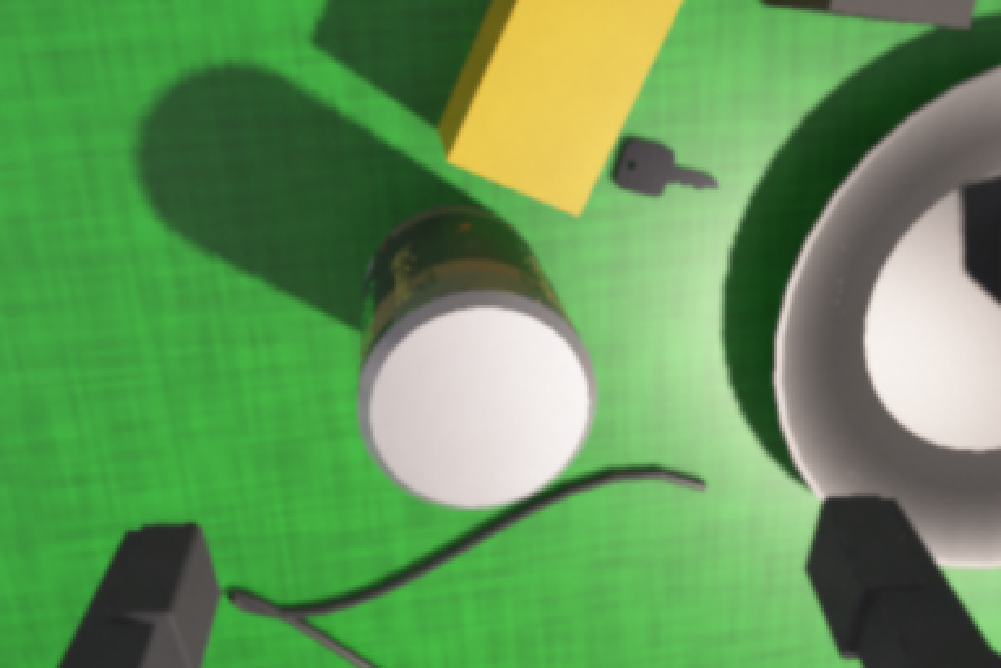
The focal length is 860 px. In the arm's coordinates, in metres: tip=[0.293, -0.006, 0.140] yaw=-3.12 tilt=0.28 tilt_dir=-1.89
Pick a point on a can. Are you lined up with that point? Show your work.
Can: pixel (467, 364)
Going straight down, the gripper lands at: (435, 201)
Gap right in the picture ≈ 0.003 m
Gap up in the picture ≈ -0.022 m
Picture right, in the arm's axes = (cos(yaw), sin(yaw)) = (cos(-3.12), sin(-3.12)) = (-1.000, -0.022)
Picture up, in the arm's axes = (-sin(yaw), cos(yaw)) = (0.022, -1.000)
Move = gap right · picture right + gap up · picture up = 0.003 · (-1.000, -0.022) + (-0.022) · (0.022, -1.000) = (-0.003, 0.022) m
Goal = tip + move = (0.293, -0.006) + (-0.003, 0.022) = (0.290, 0.016) m
Distance to move = √((-0.003)² + 0.022²) = 0.022 m
Lined up (within 0.02 m)? 0.022 ≥ 0.02, so no
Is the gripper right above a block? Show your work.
Block: pixel (566, 45)
Going straight down, the gripper lands at: (435, 201)
Gap right in the picture ≈ 0.042 m
Gap up in the picture ≈ 0.066 m
Picture right, in the arm's axes = (cos(yaw), sin(yaw)) = (cos(-3.12), sin(-3.12)) = (-1.000, -0.022)
Picture up, in the arm's axes = (-sin(yaw), cos(yaw)) = (0.022, -1.000)
Move = gap right · picture right + gap up · picture up = 0.042 · (-1.000, -0.022) + 0.066 · (0.022, -1.000) = (-0.041, -0.067) m
Goal = tip + move = (0.293, -0.006) + (-0.041, -0.067) = (0.252, -0.073) m
Distance to move = √((-0.041)² + (-0.067)²) = 0.079 m
Lined up (within 0.02 m)? 0.079 ≥ 0.02, so no
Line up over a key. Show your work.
Key: pixel (655, 170)
Going straight down, the gripper lands at: (435, 201)
Gap right in the picture ≈ 0.092 m
Gap up in the picture ≈ 0.009 m
Picture right, in the arm's axes = (cos(yaw), sin(yaw)) = (cos(-3.12), sin(-3.12)) = (-1.000, -0.022)
Picture up, in the arm's axes = (-sin(yaw), cos(yaw)) = (0.022, -1.000)
Move = gap right · picture right + gap up · picture up = 0.092 · (-1.000, -0.022) + 0.009 · (0.022, -1.000) = (-0.092, -0.011) m
Goal = tip + move = (0.293, -0.006) + (-0.092, -0.011) = (0.201, -0.017) m
Distance to move = √((-0.092)² + (-0.011)²) = 0.093 m
Lined up before moving (within 0.02 m)? 0.093 ≥ 0.02, so no
